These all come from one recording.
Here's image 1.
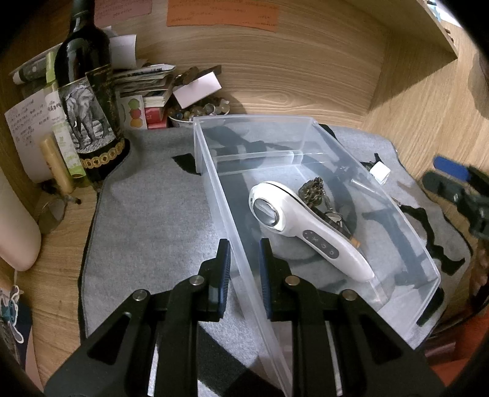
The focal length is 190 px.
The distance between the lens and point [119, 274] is 13.6 cm.
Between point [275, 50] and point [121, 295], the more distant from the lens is point [275, 50].
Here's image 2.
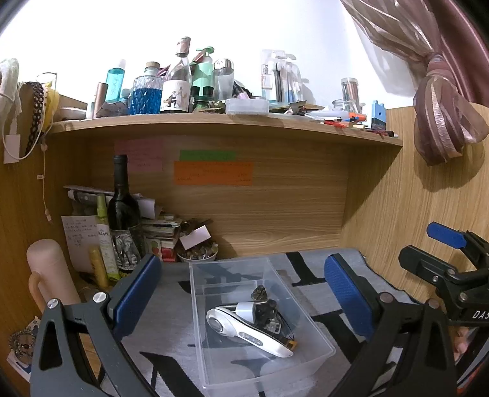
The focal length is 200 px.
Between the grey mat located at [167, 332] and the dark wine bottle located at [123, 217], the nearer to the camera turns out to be the grey mat.
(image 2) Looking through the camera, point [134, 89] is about 27.2 cm away.
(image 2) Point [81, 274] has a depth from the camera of 33.7 cm.
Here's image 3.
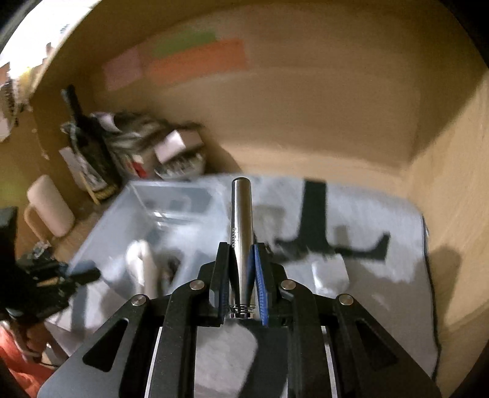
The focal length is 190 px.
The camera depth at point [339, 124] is 27.2 cm.
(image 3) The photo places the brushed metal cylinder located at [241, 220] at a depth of 12.1 cm.
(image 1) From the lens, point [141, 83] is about 18.2 cm away.
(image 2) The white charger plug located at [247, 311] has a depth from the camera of 28.5 cm.
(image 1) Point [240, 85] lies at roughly 32.7 cm from the camera.
